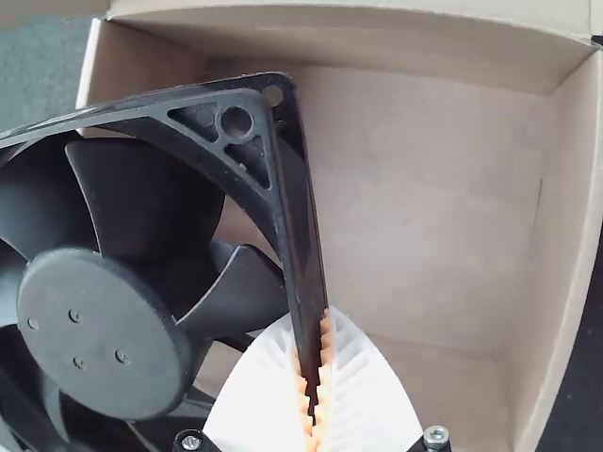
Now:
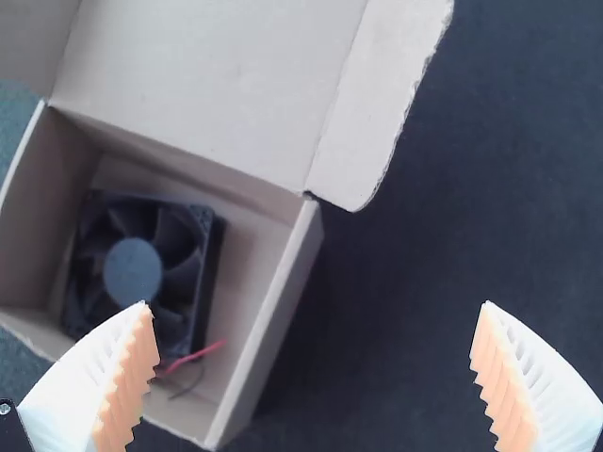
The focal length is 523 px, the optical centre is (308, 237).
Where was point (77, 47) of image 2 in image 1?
out of view
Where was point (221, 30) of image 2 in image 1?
out of view
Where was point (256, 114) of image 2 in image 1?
out of view
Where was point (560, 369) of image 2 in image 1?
on the gripper
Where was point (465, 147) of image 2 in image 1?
out of view
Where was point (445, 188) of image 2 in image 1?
out of view
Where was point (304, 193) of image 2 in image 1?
[593, 40]
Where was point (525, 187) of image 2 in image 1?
out of view
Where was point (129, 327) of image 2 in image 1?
moved
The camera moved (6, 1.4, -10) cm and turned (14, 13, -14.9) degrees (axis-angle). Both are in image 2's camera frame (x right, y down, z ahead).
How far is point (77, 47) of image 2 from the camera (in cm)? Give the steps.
In image 1: out of view, so can't triangulate
Depth ~ 24.4 cm
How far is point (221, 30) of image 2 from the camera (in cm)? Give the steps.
In image 1: out of view, so can't triangulate
Depth ~ 22.8 cm
